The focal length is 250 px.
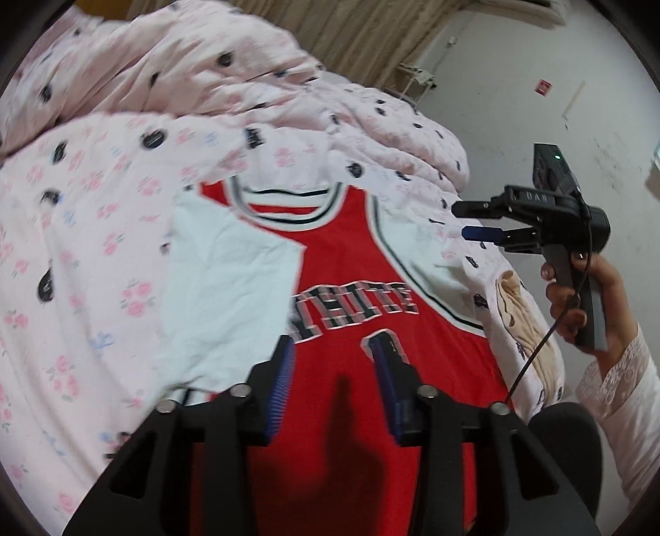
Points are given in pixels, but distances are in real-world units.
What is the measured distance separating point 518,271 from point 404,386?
1.416m

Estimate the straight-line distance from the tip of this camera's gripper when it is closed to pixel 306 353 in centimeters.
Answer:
3.2

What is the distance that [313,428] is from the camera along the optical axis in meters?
0.126

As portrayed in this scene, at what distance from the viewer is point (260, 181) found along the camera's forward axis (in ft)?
0.844

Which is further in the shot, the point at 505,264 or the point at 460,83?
the point at 460,83

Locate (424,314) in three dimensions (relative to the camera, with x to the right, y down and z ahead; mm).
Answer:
(93, 36, 239)

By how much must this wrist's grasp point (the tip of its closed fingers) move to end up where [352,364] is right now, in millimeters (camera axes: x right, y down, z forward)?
(15, 23, 32)

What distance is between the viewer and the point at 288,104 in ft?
1.030

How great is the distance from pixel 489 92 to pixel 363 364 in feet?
6.183

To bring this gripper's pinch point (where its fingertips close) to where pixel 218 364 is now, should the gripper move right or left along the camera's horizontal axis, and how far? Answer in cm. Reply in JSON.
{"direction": "left", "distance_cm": 6.0}

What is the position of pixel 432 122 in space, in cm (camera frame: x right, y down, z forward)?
(32.3, -49.5, 64.6)

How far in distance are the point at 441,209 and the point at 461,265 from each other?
0.678ft

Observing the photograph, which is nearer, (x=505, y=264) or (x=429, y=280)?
(x=429, y=280)

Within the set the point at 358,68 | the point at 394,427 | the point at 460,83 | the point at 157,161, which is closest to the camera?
the point at 394,427

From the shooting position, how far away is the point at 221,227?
7.09 inches

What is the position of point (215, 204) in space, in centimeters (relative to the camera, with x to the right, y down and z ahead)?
(-9.4, -6.0, 18.6)

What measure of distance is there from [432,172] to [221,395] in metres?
0.641

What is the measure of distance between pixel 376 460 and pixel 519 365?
0.297 m

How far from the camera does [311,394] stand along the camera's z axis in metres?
0.138

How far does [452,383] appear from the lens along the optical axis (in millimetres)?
196

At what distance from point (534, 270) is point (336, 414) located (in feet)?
4.529

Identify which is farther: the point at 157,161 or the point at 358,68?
the point at 358,68

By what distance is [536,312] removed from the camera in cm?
41.4

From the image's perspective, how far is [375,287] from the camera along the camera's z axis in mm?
232

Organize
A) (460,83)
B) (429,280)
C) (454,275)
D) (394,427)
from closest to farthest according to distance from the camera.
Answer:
(394,427) → (429,280) → (454,275) → (460,83)

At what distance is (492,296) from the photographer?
359mm

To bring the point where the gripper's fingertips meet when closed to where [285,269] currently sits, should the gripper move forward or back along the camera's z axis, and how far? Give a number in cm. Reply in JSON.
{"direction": "forward", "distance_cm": 6.4}
